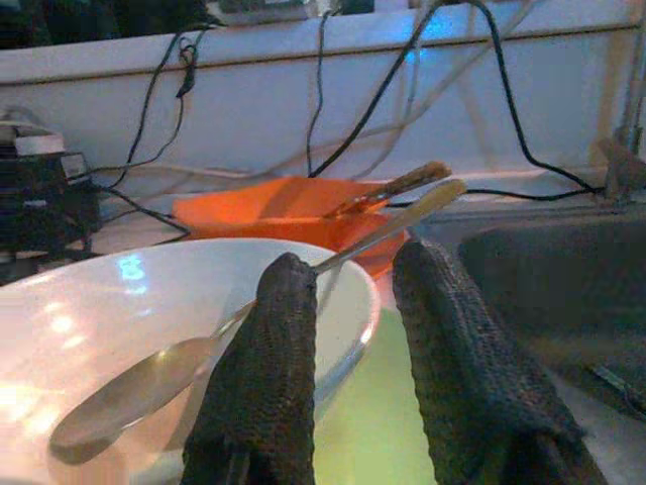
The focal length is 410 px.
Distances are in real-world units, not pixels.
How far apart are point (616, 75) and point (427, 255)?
551mm

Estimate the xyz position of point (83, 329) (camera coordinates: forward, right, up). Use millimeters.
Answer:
(176, -105, -37)

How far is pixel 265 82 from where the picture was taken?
0.505 m

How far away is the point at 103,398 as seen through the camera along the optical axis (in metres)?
0.157

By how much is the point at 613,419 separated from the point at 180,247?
209mm

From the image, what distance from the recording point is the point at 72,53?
508mm

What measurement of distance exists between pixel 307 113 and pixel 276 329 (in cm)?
47.3

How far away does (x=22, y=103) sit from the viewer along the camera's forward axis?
547 millimetres

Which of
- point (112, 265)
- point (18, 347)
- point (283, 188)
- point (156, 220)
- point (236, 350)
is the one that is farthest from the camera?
point (156, 220)

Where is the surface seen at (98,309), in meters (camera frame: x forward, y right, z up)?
(0.183, -0.102, -0.029)

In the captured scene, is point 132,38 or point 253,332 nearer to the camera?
point 253,332

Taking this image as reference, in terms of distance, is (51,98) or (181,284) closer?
(181,284)

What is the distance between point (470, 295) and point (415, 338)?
1.4 cm

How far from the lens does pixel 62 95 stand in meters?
0.538

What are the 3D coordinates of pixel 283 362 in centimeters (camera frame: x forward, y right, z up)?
(6.6, -0.7, -1.9)

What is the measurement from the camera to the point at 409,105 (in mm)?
501

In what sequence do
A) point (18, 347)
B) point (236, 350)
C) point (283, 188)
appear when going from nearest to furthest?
point (236, 350) < point (18, 347) < point (283, 188)

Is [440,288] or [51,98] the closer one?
[440,288]

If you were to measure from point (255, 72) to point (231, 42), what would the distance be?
0.139ft

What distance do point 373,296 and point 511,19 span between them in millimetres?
453

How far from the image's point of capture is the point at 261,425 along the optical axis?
0.188 feet

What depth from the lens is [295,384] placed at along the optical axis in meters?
0.064

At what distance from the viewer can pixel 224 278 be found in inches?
8.00
